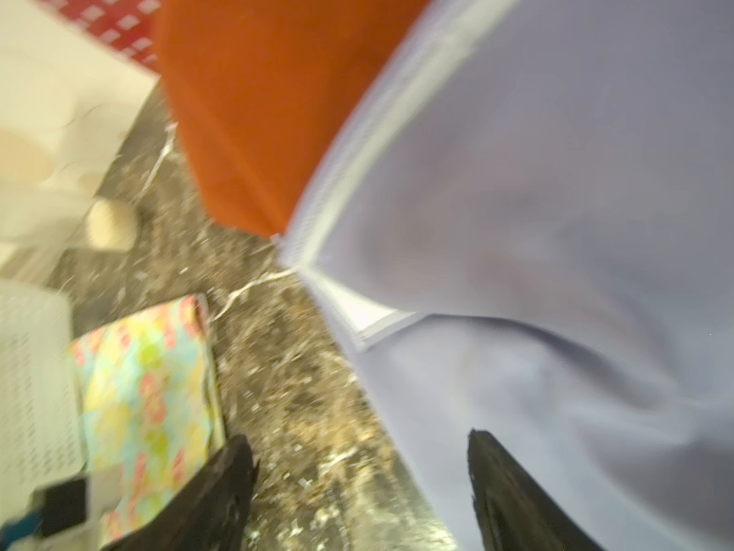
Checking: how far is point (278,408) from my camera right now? Depth: 28.0 centimetres.
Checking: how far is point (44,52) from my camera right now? Depth: 36.4 centimetres.
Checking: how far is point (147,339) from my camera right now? Depth: 39.6 centimetres.
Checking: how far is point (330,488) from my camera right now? Depth: 25.1 centimetres.
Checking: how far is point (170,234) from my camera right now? Depth: 37.6 centimetres.
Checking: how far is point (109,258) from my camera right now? Depth: 45.7 centimetres.
